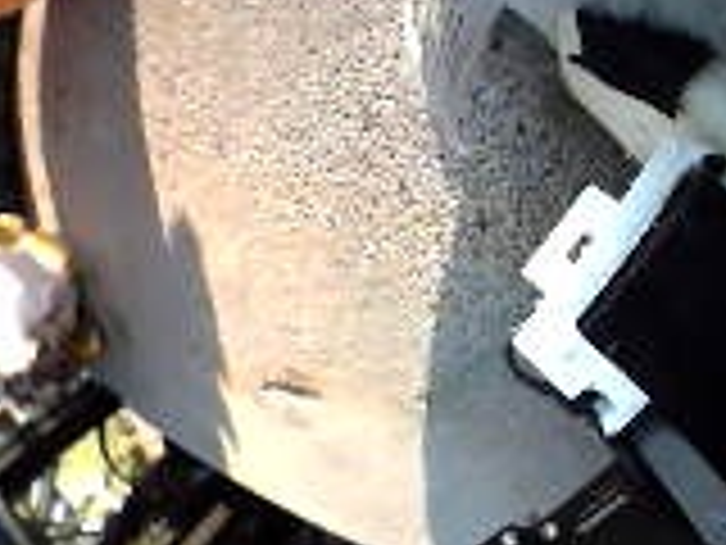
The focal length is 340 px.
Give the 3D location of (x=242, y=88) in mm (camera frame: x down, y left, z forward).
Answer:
(-55, 36, 97)

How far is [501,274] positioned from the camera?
0.08 metres

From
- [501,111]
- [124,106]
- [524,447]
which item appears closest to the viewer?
[501,111]

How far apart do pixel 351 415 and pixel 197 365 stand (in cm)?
8.5

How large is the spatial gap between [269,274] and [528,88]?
0.305ft

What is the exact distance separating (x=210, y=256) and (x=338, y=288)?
0.05 m

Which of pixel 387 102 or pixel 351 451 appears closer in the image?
pixel 387 102

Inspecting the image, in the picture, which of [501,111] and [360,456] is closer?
[501,111]

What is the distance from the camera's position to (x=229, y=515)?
26.1 centimetres

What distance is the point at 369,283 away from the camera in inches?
4.00

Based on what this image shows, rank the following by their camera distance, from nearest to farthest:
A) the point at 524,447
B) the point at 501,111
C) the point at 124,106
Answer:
the point at 501,111, the point at 524,447, the point at 124,106

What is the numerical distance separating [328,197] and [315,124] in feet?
0.07

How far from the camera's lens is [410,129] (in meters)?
0.08

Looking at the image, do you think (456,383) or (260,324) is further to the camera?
(260,324)

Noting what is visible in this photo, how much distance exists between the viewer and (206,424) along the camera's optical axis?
0.603ft

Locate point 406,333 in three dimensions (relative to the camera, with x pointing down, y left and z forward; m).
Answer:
(0.018, -0.013, 0.102)

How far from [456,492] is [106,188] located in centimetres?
20.6

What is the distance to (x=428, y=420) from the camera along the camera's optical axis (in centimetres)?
11.1

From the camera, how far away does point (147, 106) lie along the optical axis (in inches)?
4.52

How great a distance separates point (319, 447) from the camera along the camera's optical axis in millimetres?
143

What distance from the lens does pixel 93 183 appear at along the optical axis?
0.480ft

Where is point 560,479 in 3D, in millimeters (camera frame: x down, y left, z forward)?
(72, -69, 96)

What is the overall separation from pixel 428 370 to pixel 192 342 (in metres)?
0.11
